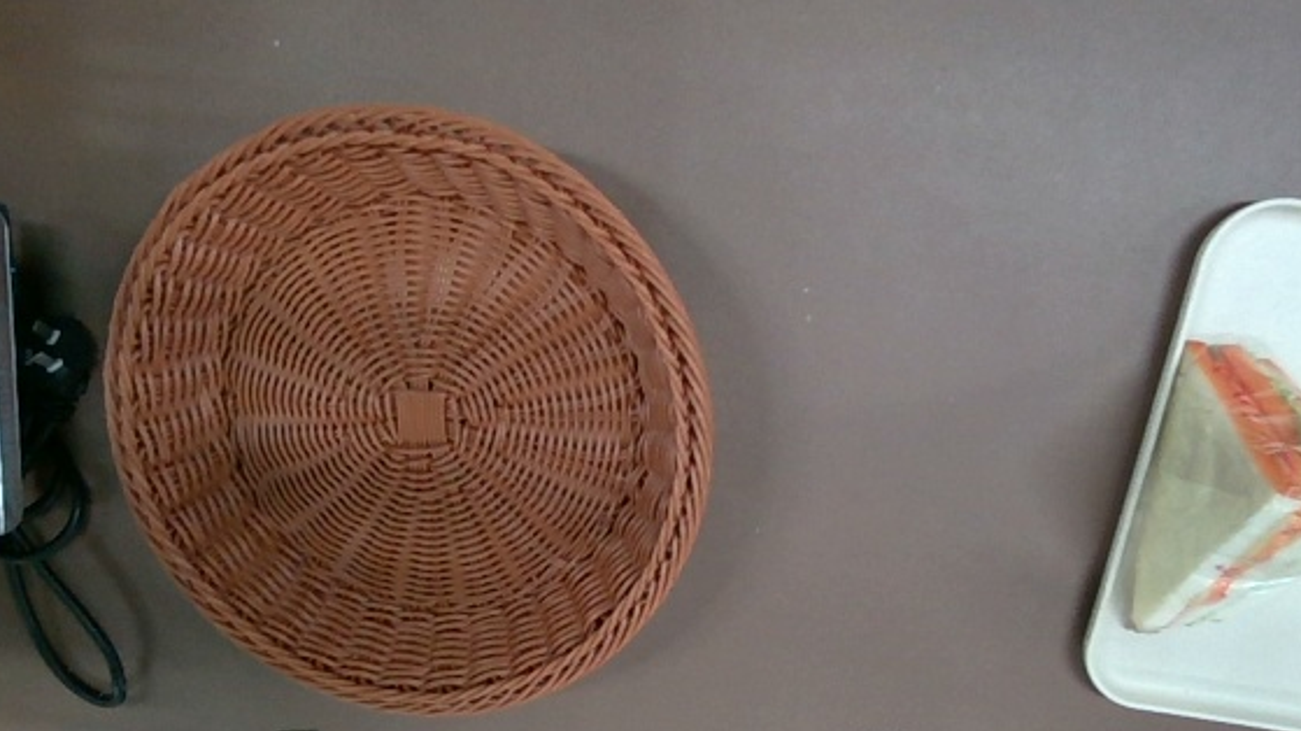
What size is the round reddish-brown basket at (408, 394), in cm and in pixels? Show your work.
Real size ≈ 29.0 cm
Opposite edges: (234, 146), (584, 671)
Size in the image = √((584 − 234)² + (671 − 146)²) = 631 px
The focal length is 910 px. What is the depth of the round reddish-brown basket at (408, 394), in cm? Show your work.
Distance from the camera = focal length × real size ÷ size in the image = 910 × 29.0 ÷ 631 = 41.8 cm
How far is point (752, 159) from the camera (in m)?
0.434
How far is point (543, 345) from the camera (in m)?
0.450
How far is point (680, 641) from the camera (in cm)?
50.2
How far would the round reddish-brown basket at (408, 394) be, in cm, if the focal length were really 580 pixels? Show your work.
Distance from the camera = focal length × real size ÷ size in the image = 580 × 29.0 ÷ 631 = 26.7 cm
